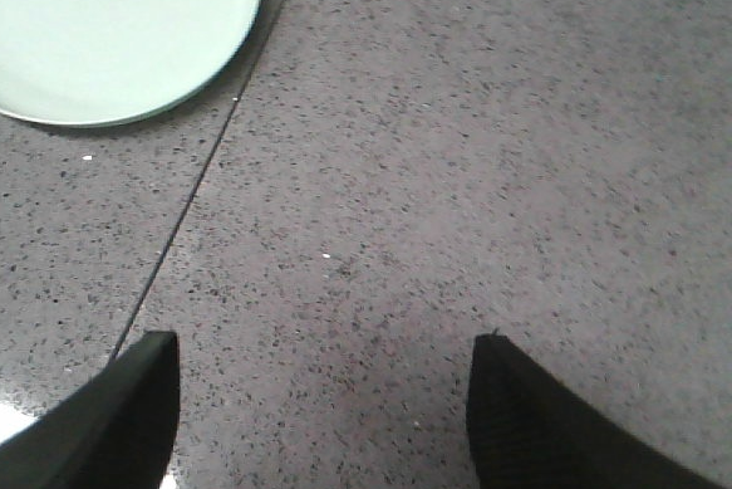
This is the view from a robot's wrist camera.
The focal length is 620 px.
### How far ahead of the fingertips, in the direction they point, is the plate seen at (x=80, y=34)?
Approx. 9.8 inches.

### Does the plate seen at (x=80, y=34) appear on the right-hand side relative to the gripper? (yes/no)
no

